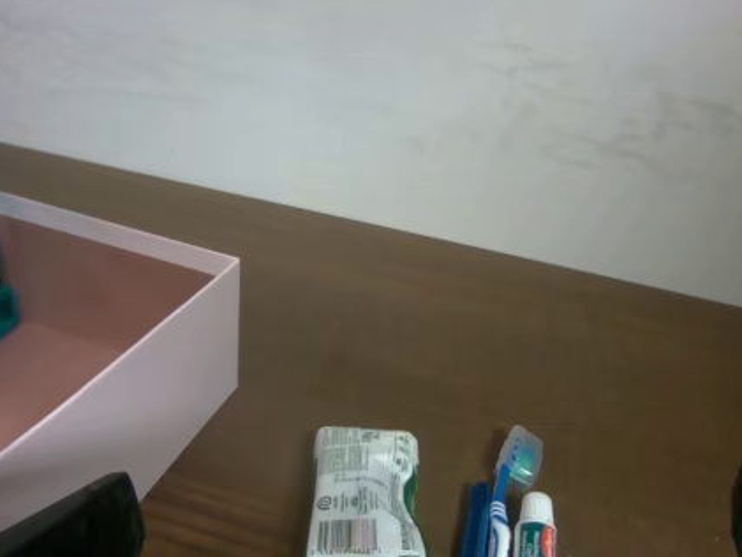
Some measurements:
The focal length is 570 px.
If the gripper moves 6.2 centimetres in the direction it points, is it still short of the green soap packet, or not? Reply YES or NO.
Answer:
YES.
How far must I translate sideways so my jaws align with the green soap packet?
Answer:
Left by 2.1 centimetres.
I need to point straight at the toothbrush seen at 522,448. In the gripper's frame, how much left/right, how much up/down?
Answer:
Right by 6.3 centimetres and down by 15.6 centimetres.
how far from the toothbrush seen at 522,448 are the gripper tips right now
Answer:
Approx. 26.3 centimetres.
